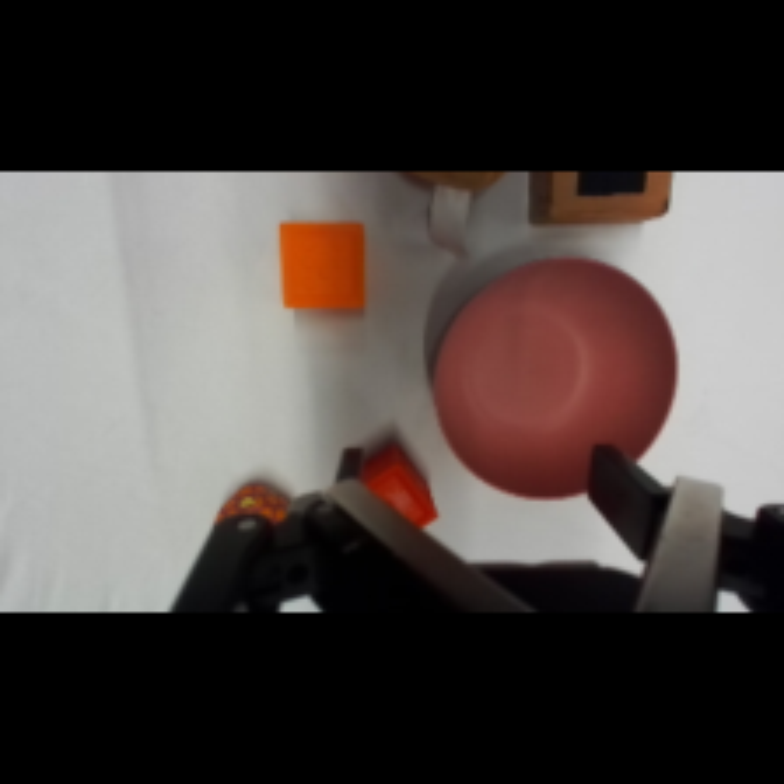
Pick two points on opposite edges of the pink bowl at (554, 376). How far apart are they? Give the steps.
Real size ~ 17.0 cm
Opposite edges: (448, 442), (659, 310)
Size in pixels = sqrt((659 - 448)**2 + (442 - 310)**2) = 249 px
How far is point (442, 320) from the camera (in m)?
0.346
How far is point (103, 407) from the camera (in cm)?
34.6
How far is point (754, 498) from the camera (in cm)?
39.5
